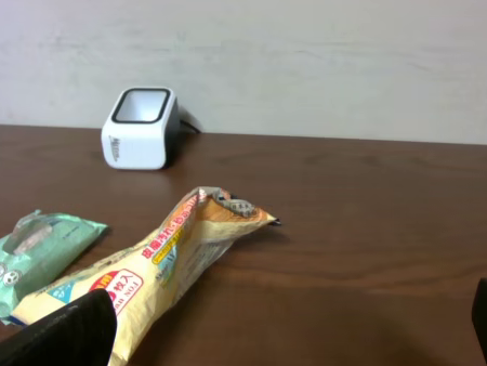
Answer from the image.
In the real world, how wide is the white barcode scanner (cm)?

10.1

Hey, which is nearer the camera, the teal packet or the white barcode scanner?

teal packet

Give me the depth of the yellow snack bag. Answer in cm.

23.5

